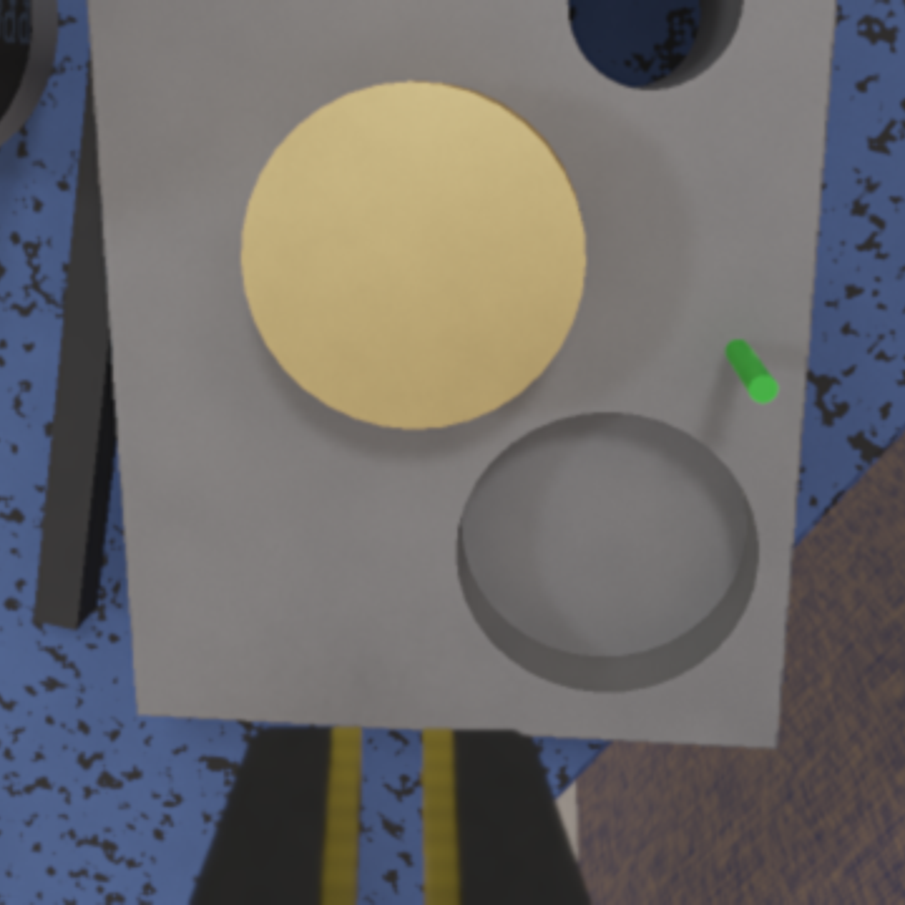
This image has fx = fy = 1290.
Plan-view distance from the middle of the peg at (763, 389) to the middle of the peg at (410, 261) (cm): 5.5
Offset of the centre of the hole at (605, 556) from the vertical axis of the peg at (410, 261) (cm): 6.3
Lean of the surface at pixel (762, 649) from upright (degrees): 90
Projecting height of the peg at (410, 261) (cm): 1.9
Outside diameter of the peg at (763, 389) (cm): 0.4
